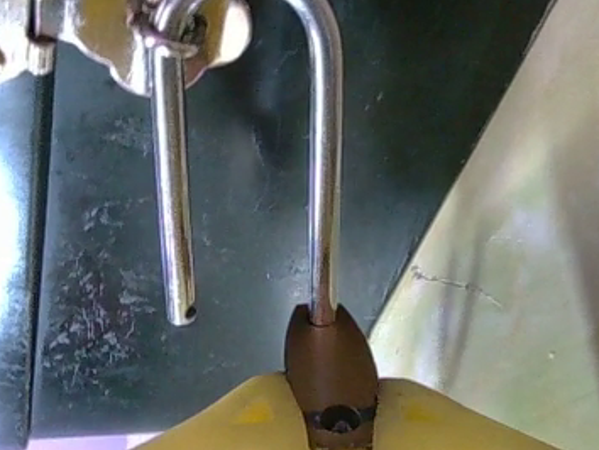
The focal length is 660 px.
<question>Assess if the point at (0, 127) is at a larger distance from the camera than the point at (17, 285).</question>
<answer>nope</answer>
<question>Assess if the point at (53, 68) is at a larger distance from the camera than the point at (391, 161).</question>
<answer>nope</answer>
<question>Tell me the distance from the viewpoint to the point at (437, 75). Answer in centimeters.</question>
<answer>10.3 cm</answer>
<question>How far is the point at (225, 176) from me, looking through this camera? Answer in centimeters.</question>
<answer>11.1 cm</answer>
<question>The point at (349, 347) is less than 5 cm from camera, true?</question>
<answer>nope</answer>
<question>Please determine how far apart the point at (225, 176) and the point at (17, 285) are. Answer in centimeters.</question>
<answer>4.3 cm</answer>
